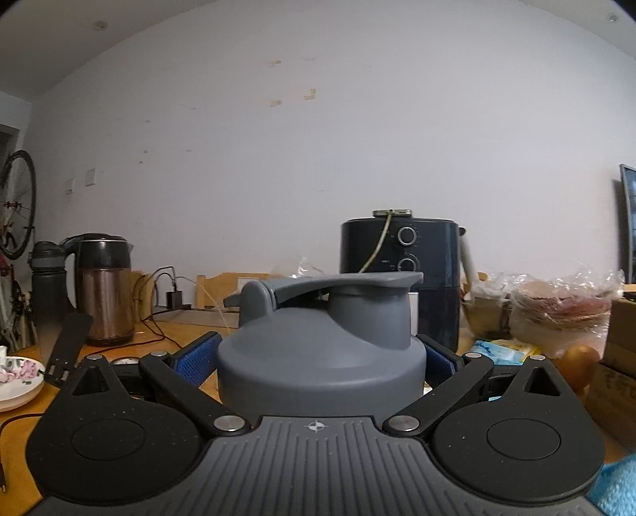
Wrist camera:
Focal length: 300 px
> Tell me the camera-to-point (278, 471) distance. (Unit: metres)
Around 0.047 metres.
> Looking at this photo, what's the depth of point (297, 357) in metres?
Around 0.090 metres.
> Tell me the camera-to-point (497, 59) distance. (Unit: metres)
Around 0.844 metres.
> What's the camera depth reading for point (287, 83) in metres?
Around 1.001 metres.
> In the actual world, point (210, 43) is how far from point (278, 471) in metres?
Around 1.583 metres.
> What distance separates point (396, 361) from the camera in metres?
Around 0.094 metres.
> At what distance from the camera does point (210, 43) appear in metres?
Around 1.050 metres.
